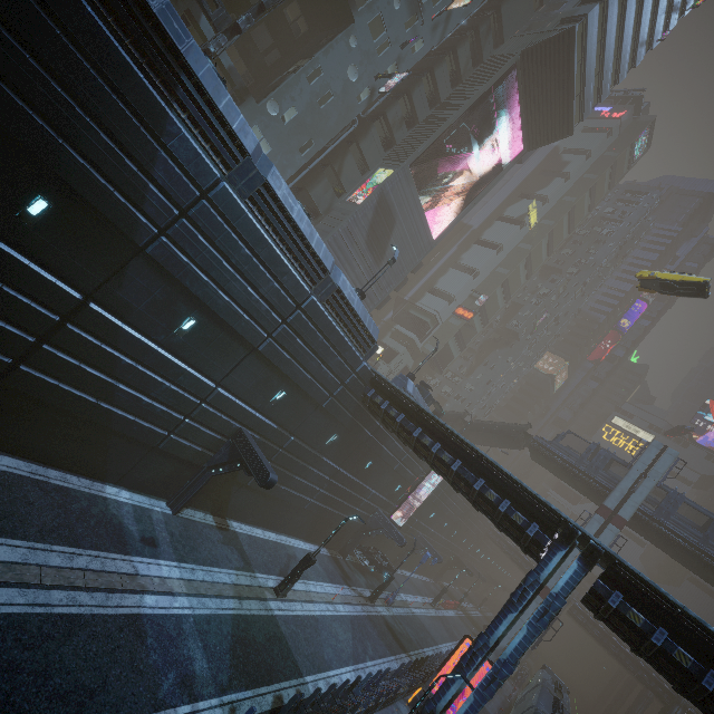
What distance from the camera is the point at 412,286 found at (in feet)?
203

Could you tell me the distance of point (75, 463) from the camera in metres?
13.9

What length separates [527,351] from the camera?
232ft

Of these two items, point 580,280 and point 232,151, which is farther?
point 580,280

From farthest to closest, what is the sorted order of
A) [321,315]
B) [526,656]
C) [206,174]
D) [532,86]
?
[526,656]
[532,86]
[321,315]
[206,174]

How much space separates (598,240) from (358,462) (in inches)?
3055

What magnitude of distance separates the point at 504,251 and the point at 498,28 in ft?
104

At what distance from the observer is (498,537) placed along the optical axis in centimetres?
5803

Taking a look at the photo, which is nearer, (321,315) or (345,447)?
(321,315)

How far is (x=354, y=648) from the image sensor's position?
1978 cm

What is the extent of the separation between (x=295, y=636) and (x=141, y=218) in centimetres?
1862

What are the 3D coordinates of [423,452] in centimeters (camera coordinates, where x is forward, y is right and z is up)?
(1870, 348, -500)

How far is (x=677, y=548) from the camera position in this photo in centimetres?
3053

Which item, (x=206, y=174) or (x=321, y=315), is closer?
(x=206, y=174)

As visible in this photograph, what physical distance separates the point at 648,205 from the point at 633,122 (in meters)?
18.1

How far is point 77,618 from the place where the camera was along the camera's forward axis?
32.2ft

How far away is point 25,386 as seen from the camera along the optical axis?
11602 mm

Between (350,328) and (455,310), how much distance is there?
4275 centimetres

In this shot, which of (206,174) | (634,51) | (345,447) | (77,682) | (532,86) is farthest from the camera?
(634,51)

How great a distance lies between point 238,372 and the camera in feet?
53.9

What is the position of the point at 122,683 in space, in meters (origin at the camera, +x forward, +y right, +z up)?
(9.38, -6.17, -8.57)

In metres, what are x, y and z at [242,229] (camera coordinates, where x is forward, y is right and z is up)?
(13.42, -4.30, 4.80)

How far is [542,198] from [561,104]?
94.0ft
